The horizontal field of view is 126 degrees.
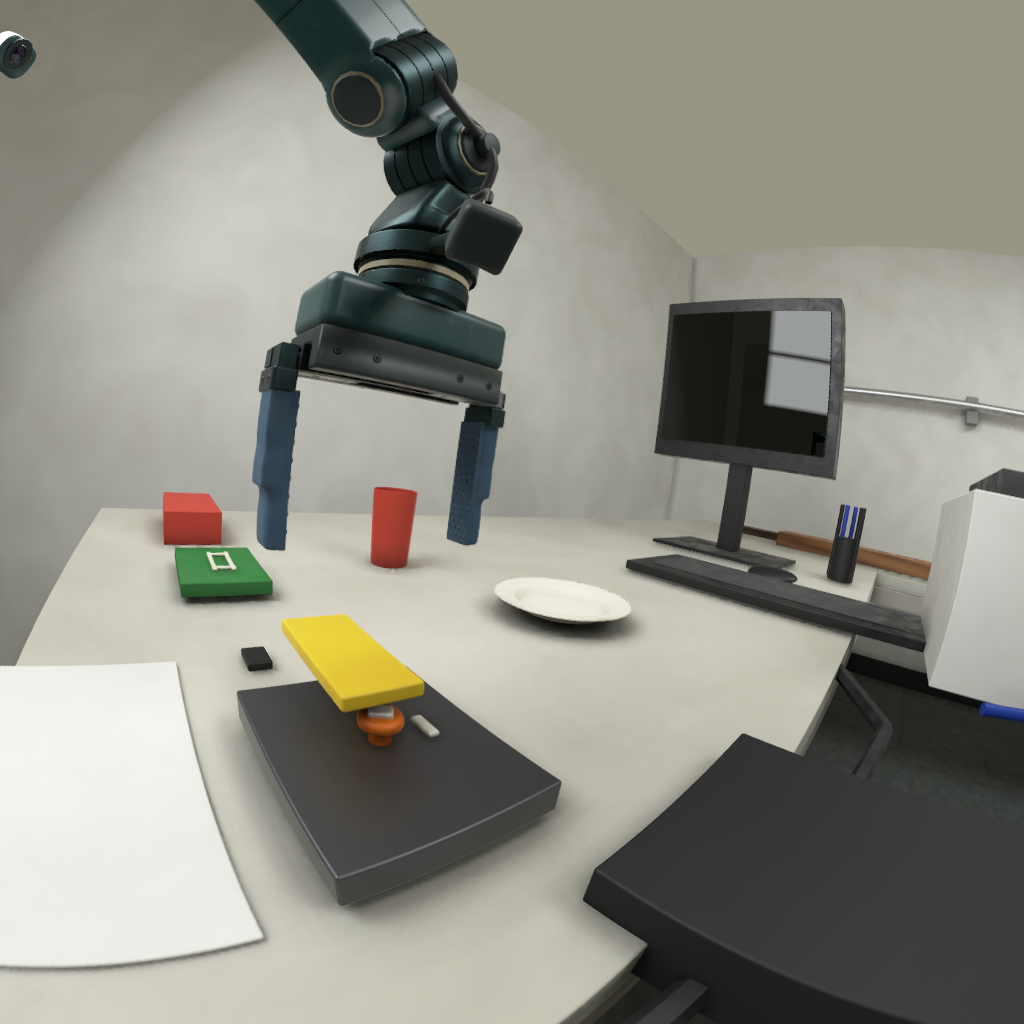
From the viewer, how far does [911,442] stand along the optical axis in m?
2.066

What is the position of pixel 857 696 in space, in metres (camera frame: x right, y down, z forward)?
(0.397, 0.212, 0.404)

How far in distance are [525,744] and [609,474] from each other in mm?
2584

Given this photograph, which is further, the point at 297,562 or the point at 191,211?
the point at 191,211

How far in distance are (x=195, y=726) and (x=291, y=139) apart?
1.894 metres

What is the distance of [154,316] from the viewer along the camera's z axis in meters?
1.081

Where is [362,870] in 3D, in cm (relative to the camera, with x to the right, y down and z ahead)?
(-5.9, 14.1, 13.9)

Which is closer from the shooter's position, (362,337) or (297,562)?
(362,337)

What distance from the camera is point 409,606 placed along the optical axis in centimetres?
54.9

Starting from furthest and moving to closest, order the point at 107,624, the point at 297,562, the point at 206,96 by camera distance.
the point at 206,96 > the point at 297,562 > the point at 107,624

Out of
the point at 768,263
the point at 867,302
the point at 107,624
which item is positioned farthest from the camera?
the point at 768,263

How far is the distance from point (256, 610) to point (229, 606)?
33mm

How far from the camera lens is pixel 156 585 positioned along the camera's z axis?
436 mm

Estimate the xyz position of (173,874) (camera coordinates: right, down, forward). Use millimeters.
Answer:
(-146, 157, 120)

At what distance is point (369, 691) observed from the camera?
219 millimetres

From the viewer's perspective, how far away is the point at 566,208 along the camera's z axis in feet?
7.111

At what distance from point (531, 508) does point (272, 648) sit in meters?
2.034

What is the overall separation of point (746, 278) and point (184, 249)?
3.399m

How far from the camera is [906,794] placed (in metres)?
0.183

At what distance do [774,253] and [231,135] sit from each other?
10.977 feet

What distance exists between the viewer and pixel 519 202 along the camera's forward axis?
1.955 m

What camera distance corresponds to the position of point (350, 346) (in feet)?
0.633

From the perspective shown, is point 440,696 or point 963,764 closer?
point 440,696
